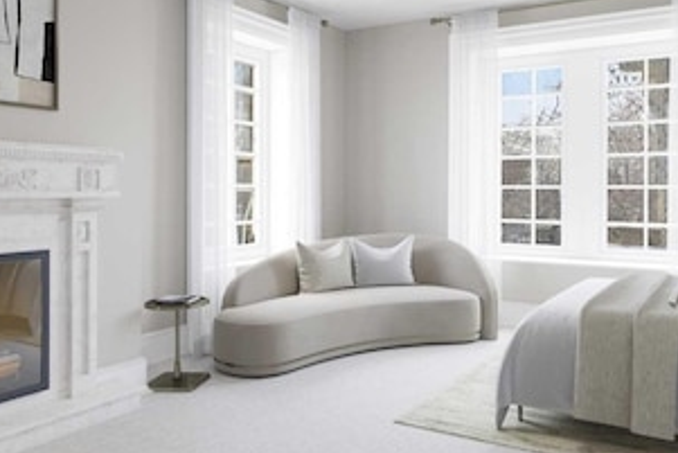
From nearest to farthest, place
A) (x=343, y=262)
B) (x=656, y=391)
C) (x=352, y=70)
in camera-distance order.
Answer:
(x=656, y=391) → (x=343, y=262) → (x=352, y=70)

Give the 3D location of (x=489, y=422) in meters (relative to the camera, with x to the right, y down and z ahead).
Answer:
(0.76, 0.98, 3.39)

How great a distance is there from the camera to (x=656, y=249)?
5254mm

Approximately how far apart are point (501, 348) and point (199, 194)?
2443 mm

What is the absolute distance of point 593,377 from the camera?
119 inches

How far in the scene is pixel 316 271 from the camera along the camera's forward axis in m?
5.05

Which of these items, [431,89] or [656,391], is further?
[431,89]

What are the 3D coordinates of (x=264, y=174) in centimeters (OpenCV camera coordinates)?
(-61, -44, 545)

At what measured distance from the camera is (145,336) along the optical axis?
4.41 meters

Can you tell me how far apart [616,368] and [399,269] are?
2.47 meters

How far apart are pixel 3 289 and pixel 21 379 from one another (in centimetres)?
45

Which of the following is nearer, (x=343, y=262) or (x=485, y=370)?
(x=485, y=370)

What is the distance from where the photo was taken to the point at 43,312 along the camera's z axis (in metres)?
3.33

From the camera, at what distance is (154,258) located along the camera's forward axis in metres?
4.44

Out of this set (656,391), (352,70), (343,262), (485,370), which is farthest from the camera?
(352,70)

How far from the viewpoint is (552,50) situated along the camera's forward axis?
5525mm

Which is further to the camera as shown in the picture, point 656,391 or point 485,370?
point 485,370

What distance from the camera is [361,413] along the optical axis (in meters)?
3.54

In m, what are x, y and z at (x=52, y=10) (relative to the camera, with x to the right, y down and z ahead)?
(-1.45, -1.10, 3.29)

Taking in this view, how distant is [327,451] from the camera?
3033mm

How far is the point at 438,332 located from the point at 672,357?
2212 millimetres

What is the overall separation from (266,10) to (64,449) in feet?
12.0

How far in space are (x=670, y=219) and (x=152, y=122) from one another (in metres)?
3.94
